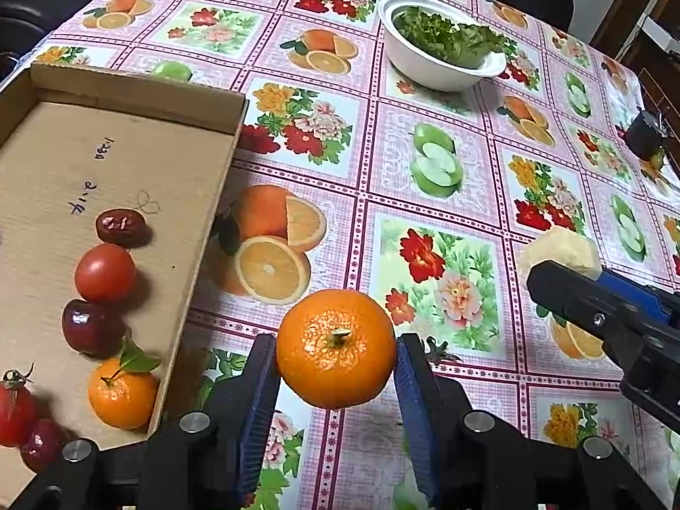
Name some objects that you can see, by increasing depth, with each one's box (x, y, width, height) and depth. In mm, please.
red tomato: [75, 243, 61, 59]; 185 mm
dried red date: [96, 208, 52, 39]; 216 mm
green lettuce: [393, 6, 114, 63]; 377 mm

